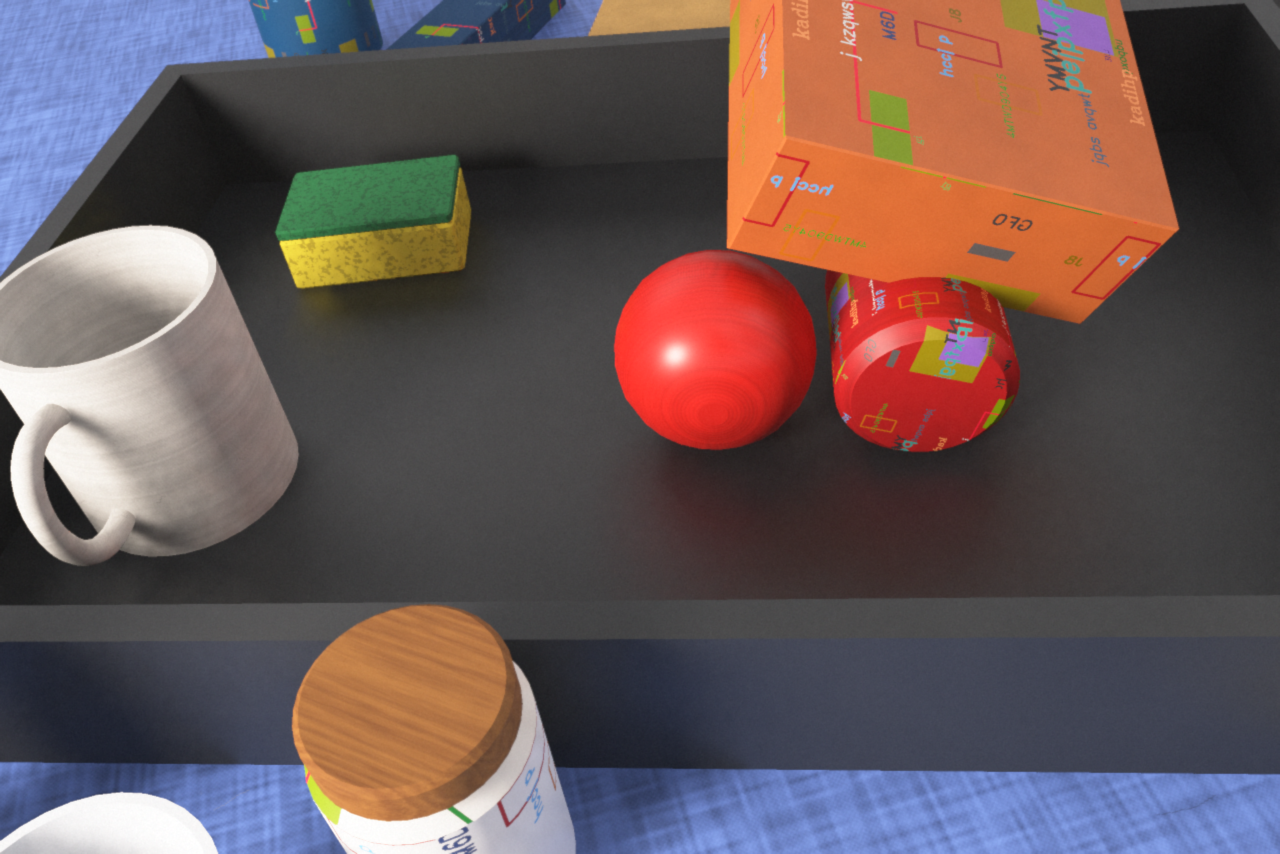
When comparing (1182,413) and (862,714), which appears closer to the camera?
(862,714)

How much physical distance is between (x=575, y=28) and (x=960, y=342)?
0.489m

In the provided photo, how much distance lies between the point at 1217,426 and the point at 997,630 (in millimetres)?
207

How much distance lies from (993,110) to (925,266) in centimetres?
6.1

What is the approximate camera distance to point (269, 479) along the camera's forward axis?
18.69 inches

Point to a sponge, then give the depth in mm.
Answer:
(376,222), 567 mm

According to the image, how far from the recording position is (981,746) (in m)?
0.353

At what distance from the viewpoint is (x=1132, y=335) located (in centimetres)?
50.3

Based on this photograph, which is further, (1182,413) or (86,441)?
(1182,413)

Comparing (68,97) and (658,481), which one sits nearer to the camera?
(658,481)

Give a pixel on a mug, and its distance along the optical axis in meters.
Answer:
(146, 409), 0.416 meters

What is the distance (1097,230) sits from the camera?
1.332 feet

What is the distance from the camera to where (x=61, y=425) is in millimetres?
406

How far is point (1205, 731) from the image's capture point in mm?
339

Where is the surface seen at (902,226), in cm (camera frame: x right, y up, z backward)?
(9.6, 7.4, -41.0)

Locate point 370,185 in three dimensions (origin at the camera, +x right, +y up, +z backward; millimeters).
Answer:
(-143, 128, -593)

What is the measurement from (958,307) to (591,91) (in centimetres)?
28.9

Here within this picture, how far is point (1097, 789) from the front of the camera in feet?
1.168

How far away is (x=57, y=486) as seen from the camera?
0.503 m
